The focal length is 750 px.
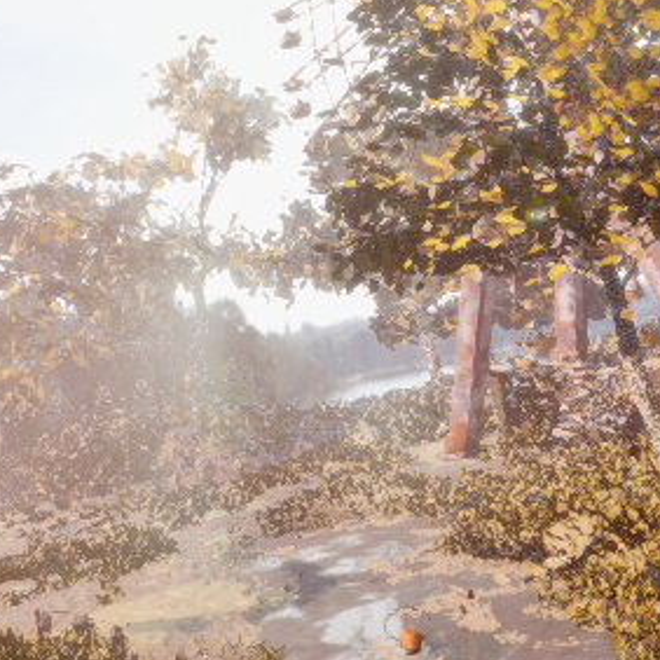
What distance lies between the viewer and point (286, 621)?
65.8 ft

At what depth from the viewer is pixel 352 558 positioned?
25386 millimetres

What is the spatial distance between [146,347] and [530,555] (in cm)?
4358

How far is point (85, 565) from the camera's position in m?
26.8

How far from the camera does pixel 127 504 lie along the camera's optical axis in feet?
139

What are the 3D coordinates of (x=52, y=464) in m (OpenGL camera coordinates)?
(-21.44, -10.13, -56.20)

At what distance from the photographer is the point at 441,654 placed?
54.5 ft

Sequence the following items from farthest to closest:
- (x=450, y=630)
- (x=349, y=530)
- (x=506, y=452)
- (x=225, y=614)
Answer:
(x=506, y=452)
(x=349, y=530)
(x=225, y=614)
(x=450, y=630)

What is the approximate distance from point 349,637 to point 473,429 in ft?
75.9

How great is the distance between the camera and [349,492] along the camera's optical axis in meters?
33.5

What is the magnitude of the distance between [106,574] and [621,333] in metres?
17.5

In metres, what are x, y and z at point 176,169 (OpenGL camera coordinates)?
(-13.20, 13.69, -61.10)

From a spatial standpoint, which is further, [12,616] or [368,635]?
[12,616]

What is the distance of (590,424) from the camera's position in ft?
114

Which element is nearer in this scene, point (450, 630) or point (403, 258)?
point (450, 630)

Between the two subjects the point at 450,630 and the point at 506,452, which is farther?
the point at 506,452

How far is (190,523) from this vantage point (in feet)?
108

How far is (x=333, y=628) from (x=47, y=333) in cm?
6323

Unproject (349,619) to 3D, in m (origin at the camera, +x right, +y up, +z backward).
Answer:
(0.30, -6.97, -19.55)

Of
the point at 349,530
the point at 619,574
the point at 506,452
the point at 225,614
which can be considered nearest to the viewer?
the point at 619,574

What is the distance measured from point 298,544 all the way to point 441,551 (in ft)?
21.2

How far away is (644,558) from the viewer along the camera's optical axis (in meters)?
19.2

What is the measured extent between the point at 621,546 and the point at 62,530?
2867 centimetres
